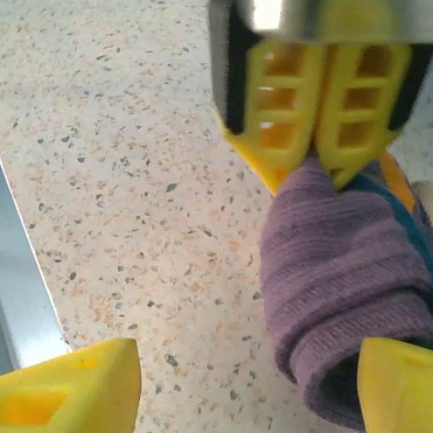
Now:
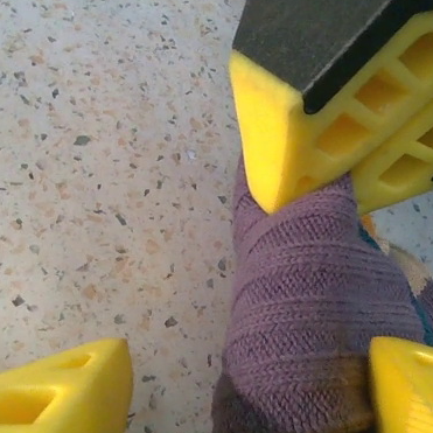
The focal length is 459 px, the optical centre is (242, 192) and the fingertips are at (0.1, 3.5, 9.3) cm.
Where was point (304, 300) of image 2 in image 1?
[288, 250]
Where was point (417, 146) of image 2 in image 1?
[347, 114]
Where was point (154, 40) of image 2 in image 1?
[208, 95]
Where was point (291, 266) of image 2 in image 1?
[274, 231]
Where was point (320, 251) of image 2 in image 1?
[290, 213]
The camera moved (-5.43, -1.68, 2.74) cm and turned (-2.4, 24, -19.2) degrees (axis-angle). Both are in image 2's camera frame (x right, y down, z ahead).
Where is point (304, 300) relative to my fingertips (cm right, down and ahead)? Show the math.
Match in image 1: (288, 250)
Lens distortion: small
Without the rotation = (288, 250) rotated by (2.4, -24, 19.2) degrees = (74, 212)
Parallax in x = 74 - 304 = -230 px
Pixels from centre = 74 - 242 = -168 px
Depth = (focal length * move right - pixels from centre * move ahead) / parallax = (459 * (-5.43) - (-168) * 2.74) / (-230) = (-2492.37 - (-460.32)) / (-230) = -2032.05 / (-230) = 8.8 cm
Right of the camera = (x - centre x) * depth / focal length = (304 - 242) * 8.8 / 459 = 1.2 cm
Down from the camera = (y - centre y) * depth / focal length = (300 - 192) * 8.8 / 459 = 2.1 cm
From the fingertips = (right, down, depth) - fingertips = (1.2, 2.1, 8.8) - (0.1, 3.5, 9.3) = (1.1, -1.4, -0.5) cm
Would the fingertips close on that exact spot? maybe
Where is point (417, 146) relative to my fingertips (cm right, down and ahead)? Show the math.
Match in image 1: (347, 114)
Lens distortion: small
Without the rotation = (347, 114) rotated by (2.4, -24, 19.2) degrees = (179, 102)
Parallax in x = 179 - 417 = -238 px
Pixels from centre = 179 - 242 = -63 px
Depth = (focal length * move right - pixels from centre * move ahead) / parallax = (459 * (-5.43) - (-63) * 2.74) / (-238) = (-2492.37 - (-172.62)) / (-238) = -2319.75 / (-238) = 9.7 cm
Right of the camera = (x - centre x) * depth / focal length = (417 - 242) * 9.7 / 459 = 3.7 cm
Down from the camera = (y - centre y) * depth / focal length = (146 - 192) * 9.7 / 459 = -1.0 cm
From the fingertips = (right, down, depth) - fingertips = (3.7, -1.0, 9.7) - (0.1, 3.5, 9.3) = (3.6, -4.5, 0.4) cm
Would the fingertips close on that exact spot? no
